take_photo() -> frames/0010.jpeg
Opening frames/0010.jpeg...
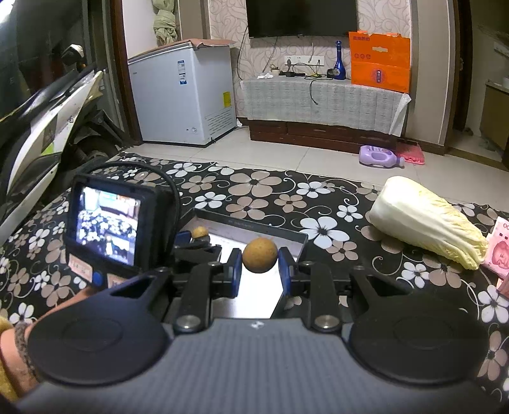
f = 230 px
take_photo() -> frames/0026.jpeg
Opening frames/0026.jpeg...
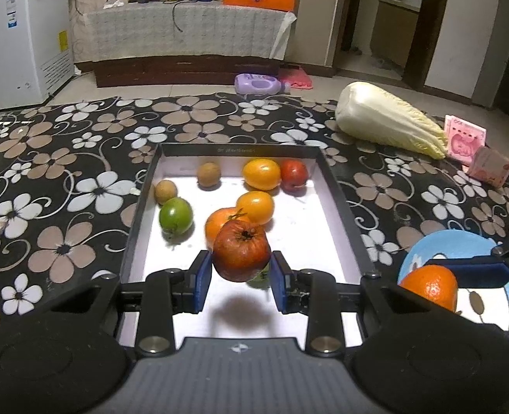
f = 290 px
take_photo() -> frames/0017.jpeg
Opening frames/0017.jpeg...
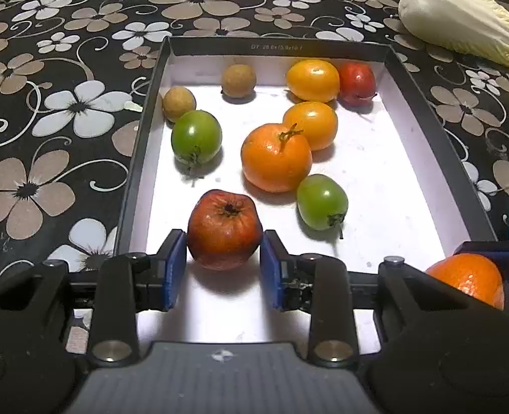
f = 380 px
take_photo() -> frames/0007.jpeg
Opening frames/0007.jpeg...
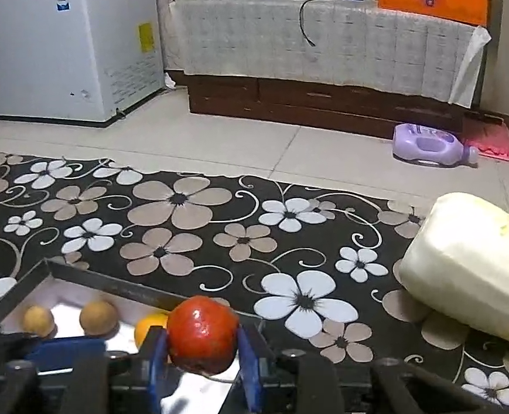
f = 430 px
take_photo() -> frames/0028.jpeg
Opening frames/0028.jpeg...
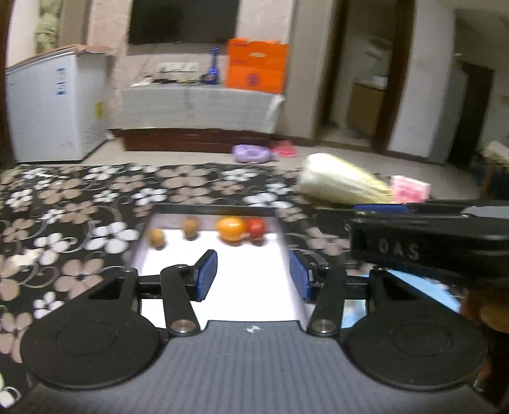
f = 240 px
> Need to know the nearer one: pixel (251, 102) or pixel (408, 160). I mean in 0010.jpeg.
Pixel (408, 160).
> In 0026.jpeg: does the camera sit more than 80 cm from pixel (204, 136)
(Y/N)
N.
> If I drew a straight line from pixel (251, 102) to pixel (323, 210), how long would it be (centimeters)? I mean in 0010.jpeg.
~156.0 cm.
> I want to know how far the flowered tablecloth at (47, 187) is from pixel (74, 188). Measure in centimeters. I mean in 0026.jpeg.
~3.9 cm.
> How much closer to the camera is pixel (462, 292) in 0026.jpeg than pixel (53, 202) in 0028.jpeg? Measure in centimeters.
10.4 cm.
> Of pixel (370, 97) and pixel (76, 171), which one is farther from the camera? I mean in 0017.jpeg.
Pixel (370, 97).
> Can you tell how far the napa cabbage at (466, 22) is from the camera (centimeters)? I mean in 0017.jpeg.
~31.8 cm.
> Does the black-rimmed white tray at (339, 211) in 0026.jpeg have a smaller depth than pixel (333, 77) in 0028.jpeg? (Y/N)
Y.
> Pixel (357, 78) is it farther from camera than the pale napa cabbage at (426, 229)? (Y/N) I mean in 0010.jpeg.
Y.
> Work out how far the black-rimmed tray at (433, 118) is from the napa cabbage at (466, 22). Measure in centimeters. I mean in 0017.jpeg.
~20.6 cm.
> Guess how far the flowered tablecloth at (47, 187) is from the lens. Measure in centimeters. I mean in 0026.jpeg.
~27.4 cm.
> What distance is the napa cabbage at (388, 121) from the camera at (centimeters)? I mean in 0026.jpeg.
~37.7 cm.
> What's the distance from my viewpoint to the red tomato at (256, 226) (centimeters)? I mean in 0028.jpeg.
~31.5 cm.
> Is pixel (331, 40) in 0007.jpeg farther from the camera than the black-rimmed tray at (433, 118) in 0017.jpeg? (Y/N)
Y.
